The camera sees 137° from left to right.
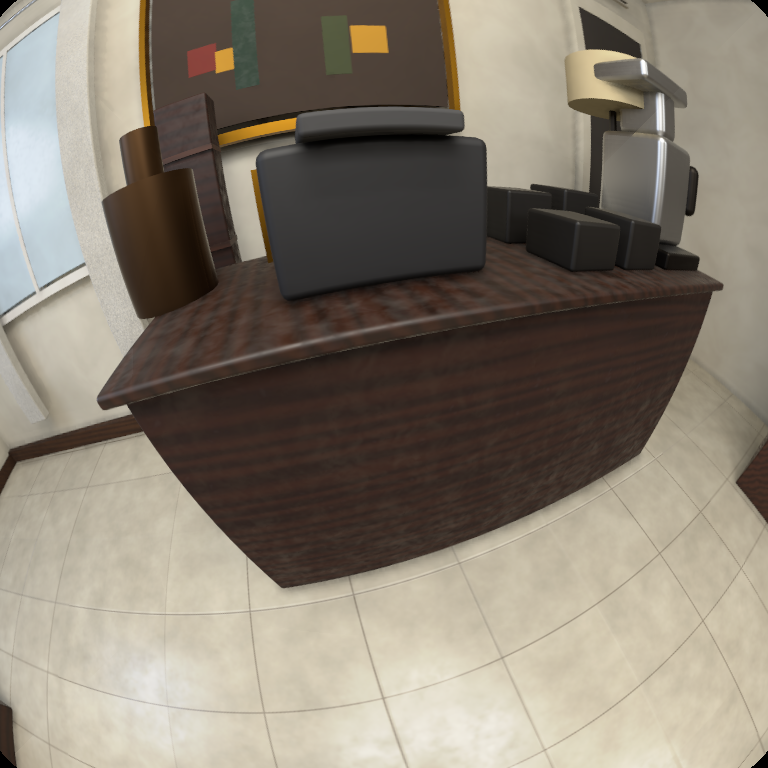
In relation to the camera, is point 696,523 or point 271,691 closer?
point 271,691

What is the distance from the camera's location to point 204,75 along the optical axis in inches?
28.43

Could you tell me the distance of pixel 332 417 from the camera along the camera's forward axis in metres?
0.537

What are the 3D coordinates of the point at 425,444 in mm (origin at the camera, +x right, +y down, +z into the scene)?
(85, 124, 644)

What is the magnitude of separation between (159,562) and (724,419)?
3.239 m

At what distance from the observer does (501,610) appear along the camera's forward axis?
81.3 cm

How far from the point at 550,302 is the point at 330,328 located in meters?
0.366

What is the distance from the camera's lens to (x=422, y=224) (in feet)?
1.648

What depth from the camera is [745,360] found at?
1243 mm

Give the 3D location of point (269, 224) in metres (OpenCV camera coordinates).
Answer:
(-0.181, -0.253, 0.442)

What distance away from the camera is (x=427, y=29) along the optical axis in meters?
0.794

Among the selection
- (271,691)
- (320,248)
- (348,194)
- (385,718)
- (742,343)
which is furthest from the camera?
(742,343)

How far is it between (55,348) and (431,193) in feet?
7.103

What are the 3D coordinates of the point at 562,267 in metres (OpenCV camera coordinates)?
(0.406, -0.265, 0.618)

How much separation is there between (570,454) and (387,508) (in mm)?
611

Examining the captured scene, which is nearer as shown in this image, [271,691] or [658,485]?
[271,691]

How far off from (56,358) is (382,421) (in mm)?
2102

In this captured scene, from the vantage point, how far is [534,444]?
0.777 meters

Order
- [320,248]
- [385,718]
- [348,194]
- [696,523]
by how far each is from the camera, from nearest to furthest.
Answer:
[348,194] < [320,248] < [385,718] < [696,523]

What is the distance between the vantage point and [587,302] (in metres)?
0.505

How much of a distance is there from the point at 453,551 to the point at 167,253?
1228mm

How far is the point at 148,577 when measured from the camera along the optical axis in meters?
0.903

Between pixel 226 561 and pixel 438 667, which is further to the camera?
pixel 226 561
